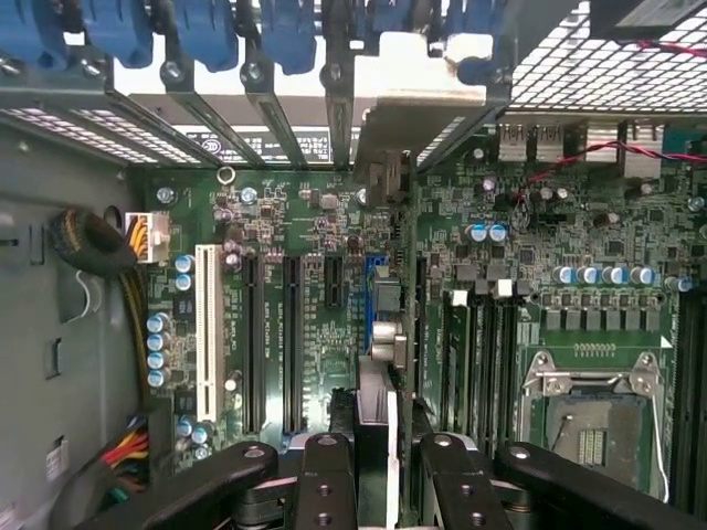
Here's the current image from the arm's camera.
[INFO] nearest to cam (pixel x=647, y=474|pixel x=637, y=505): pixel x=637, y=505
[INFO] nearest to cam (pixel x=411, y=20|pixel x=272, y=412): pixel x=411, y=20
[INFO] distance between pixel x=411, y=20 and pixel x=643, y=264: 8 inches
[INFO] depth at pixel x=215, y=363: 8 inches
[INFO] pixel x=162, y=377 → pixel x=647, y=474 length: 10 inches
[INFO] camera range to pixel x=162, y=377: 8 inches
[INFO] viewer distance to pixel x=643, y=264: 9 inches
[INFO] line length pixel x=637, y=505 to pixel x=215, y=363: 7 inches
